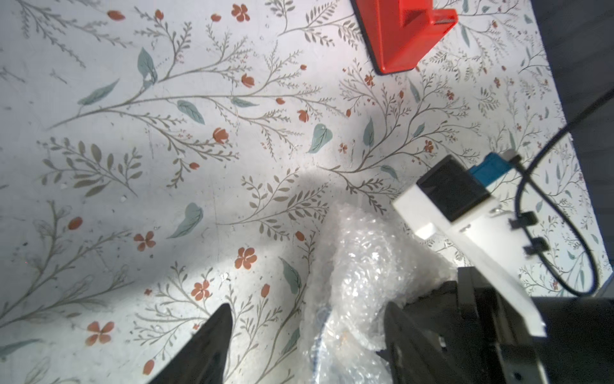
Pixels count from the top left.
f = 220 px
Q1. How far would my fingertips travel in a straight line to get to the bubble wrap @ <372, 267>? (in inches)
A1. Approximately 2.8 in.

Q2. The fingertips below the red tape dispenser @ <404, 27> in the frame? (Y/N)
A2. Y.

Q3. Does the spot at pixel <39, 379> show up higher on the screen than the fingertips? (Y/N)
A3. N.

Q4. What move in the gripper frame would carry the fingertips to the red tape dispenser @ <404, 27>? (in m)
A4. 0.095 m to the right, 0.127 m up and 0.191 m forward.

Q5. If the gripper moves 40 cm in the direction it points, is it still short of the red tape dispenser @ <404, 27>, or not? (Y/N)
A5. N

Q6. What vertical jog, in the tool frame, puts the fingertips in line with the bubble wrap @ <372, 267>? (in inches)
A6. 0.9 in down.

